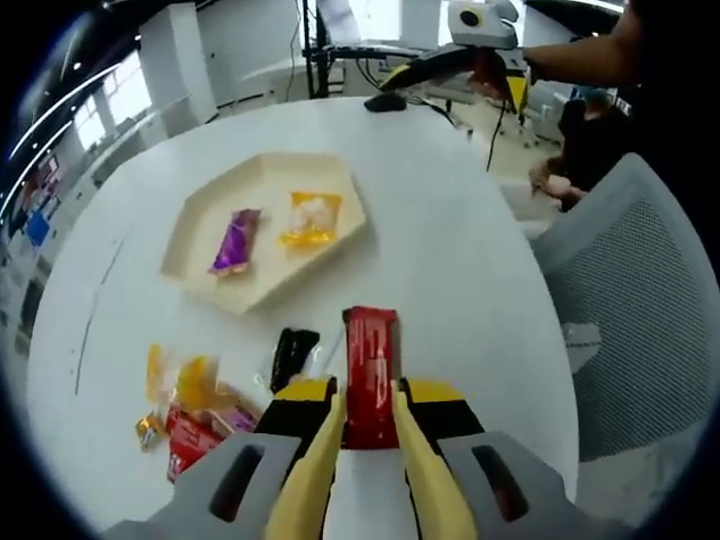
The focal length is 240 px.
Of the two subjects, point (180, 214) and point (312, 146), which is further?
point (312, 146)

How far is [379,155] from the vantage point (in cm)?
30.9

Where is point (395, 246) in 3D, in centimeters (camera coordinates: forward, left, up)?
(21.3, -3.1, 2.1)

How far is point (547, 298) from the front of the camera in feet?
0.573

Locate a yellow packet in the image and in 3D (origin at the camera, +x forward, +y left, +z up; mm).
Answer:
[311,222], at (204, 43, 42)

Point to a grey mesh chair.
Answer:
[638, 304]

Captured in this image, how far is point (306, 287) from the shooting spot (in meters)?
0.192

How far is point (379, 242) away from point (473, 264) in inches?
3.48

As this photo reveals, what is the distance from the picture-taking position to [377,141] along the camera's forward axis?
0.334 meters

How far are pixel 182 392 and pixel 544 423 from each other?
270mm

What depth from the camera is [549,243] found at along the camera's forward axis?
22.1 cm

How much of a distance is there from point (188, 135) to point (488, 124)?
3.153m

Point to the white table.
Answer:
(450, 270)

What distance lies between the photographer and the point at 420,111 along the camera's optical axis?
0.430 meters

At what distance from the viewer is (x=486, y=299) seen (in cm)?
17.9

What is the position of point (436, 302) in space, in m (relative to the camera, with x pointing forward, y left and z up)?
(0.180, -0.059, -0.026)

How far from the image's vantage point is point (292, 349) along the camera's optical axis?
15.5 centimetres

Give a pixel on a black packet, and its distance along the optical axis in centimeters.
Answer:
(292,352), 15.3 centimeters

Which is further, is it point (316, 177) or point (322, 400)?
point (316, 177)

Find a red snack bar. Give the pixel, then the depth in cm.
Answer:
(370, 363), 14.2 cm

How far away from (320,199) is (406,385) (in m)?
0.183

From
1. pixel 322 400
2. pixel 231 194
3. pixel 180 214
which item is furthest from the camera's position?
pixel 231 194

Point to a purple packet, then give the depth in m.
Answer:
[234, 243], 0.191 m
